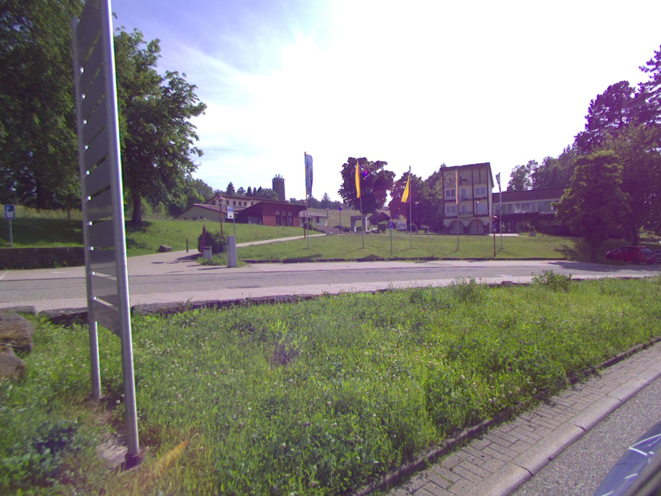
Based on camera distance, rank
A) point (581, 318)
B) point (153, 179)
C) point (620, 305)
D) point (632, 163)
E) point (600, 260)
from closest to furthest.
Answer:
point (581, 318)
point (620, 305)
point (153, 179)
point (600, 260)
point (632, 163)

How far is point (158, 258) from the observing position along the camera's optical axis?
75.9 ft

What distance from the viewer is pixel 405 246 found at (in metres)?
35.9

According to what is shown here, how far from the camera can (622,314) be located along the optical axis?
24.5 feet

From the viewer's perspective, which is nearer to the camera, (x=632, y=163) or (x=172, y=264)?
(x=172, y=264)

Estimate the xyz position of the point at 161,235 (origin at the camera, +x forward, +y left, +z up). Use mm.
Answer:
(31239, 13046, 966)

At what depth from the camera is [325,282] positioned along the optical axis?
14.7 metres

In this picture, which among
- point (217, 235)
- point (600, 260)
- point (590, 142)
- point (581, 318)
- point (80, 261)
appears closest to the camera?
point (581, 318)

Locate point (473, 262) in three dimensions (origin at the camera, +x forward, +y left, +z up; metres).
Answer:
(29.57, -10.01, -0.98)

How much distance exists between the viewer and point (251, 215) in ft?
242

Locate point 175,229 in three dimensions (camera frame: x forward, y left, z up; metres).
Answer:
(33.18, 12.73, 1.43)

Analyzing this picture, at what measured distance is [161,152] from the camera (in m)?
27.5

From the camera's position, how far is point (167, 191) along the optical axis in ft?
90.6

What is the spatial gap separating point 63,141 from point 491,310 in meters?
19.5

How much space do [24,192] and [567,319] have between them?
75.0 meters

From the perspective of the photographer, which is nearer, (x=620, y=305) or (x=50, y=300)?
(x=620, y=305)

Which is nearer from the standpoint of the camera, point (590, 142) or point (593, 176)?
point (593, 176)

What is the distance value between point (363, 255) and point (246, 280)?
1661cm

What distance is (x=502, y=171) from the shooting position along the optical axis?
39535mm

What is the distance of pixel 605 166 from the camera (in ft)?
119

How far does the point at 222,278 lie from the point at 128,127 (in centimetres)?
1396

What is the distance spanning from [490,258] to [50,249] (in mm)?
31366

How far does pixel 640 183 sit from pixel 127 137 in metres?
48.8
